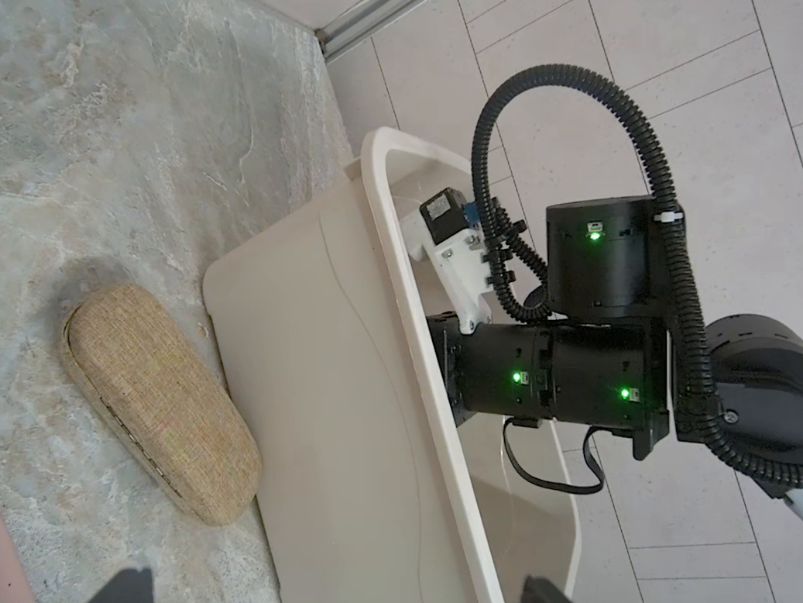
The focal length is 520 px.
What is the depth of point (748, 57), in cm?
51.6
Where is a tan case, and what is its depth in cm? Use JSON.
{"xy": [133, 364], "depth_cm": 28.7}
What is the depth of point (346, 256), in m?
0.315
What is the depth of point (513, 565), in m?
0.406
